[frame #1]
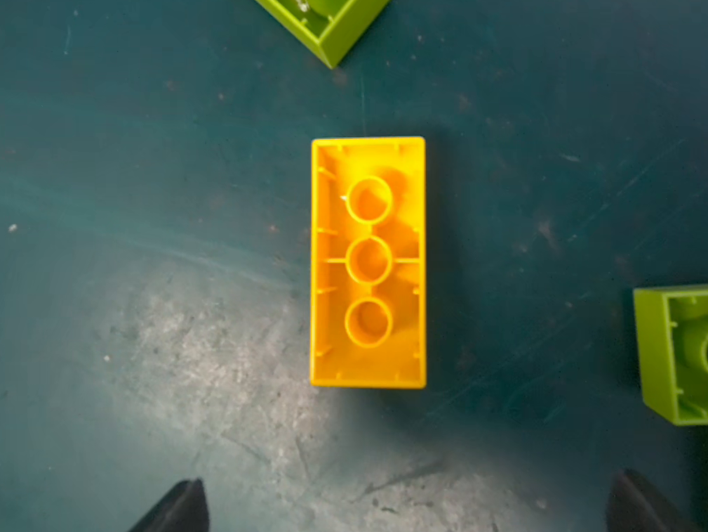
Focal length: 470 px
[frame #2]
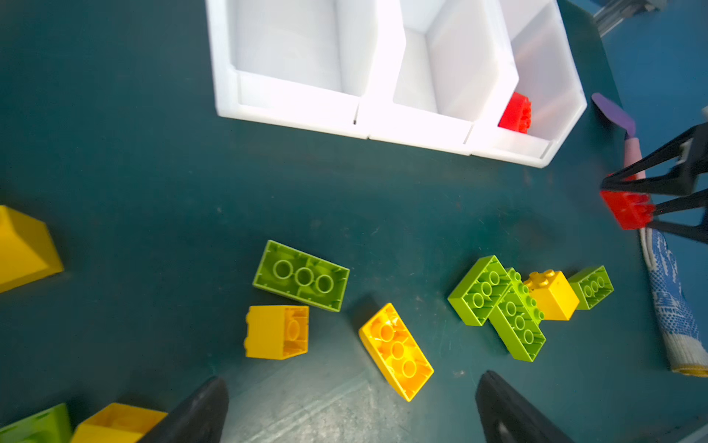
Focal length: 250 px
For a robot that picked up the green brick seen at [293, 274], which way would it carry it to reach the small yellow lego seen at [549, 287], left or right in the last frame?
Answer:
Right.
